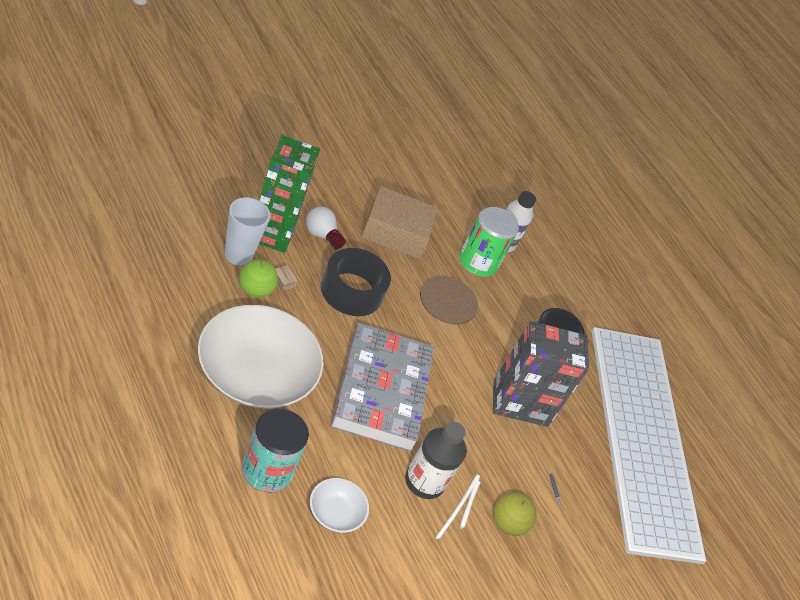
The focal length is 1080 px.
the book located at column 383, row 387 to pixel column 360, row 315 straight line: 17cm.
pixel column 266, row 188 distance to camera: 173cm.
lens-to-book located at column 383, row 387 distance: 167cm.
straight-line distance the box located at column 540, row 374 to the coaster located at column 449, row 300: 27cm.
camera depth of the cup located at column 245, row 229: 171cm.
